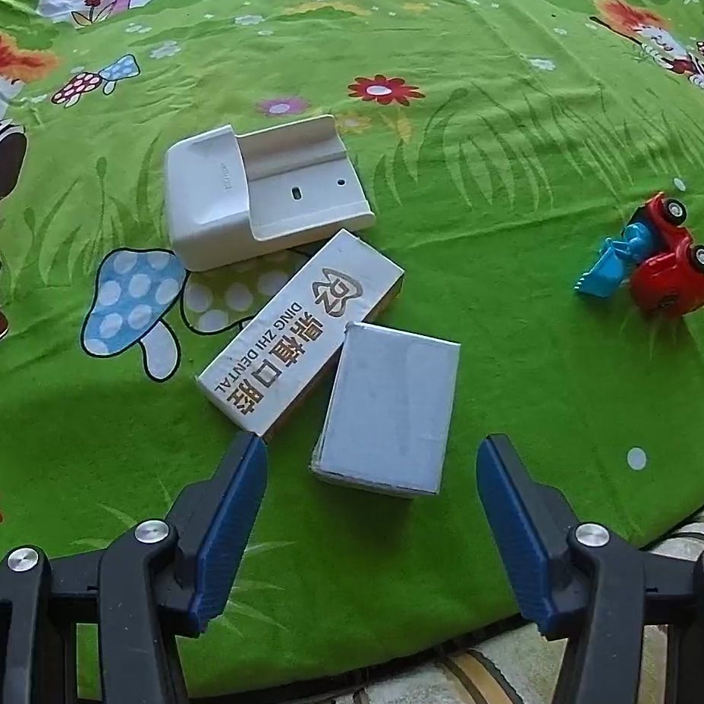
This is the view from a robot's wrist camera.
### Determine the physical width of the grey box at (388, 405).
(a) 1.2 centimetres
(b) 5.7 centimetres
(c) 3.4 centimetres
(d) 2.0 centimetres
c

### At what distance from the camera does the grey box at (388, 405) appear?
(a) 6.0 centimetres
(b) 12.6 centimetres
b

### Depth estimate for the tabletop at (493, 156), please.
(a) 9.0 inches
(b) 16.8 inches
a

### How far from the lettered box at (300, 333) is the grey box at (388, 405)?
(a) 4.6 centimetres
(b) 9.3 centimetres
a

